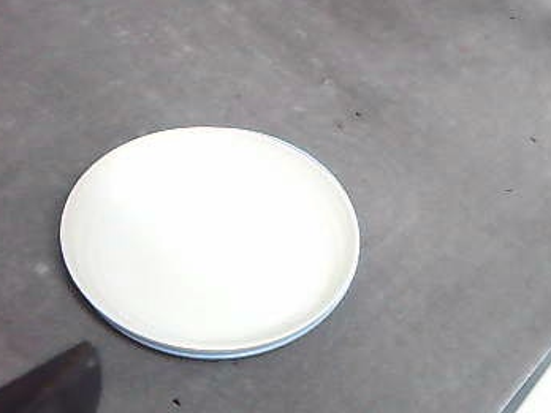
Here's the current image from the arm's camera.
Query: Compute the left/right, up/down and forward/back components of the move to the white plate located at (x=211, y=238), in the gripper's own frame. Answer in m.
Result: Left 0.119 metres; down 0.152 metres; forward 0.381 metres.
